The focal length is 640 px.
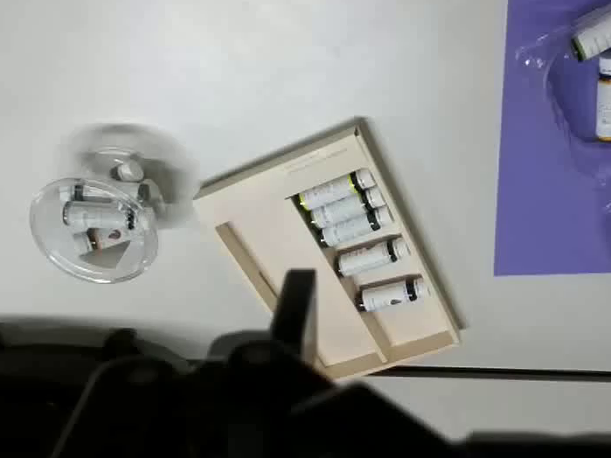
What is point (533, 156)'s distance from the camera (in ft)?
1.98

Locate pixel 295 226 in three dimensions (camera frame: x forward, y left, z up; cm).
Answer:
(67.6, 1.0, 0.2)

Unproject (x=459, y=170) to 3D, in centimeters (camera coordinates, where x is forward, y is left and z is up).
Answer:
(62.1, -15.2, 5.8)

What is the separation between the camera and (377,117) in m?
0.60

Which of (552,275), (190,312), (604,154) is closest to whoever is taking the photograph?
(604,154)

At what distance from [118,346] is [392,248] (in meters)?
0.36

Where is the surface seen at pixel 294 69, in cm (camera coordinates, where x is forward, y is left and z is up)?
(58.4, 0.9, 14.5)

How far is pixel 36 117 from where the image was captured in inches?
25.21

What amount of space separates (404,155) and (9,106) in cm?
37.7

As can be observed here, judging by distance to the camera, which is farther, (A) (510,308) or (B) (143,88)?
(A) (510,308)

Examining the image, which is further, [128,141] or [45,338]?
[45,338]

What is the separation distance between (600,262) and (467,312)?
0.510 feet

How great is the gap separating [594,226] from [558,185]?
0.219 feet

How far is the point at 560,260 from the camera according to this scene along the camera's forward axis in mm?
667

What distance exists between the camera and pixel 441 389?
0.80 meters

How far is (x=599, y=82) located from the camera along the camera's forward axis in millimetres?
541

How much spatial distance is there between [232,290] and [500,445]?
0.66 metres

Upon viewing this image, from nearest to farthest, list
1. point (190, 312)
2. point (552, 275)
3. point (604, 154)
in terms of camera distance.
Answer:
point (604, 154) < point (552, 275) < point (190, 312)

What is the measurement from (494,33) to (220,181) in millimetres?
299

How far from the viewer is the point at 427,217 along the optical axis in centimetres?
65.7

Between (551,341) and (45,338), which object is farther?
(45,338)

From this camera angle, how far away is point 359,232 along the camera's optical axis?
2.117 ft

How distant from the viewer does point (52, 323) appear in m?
0.80
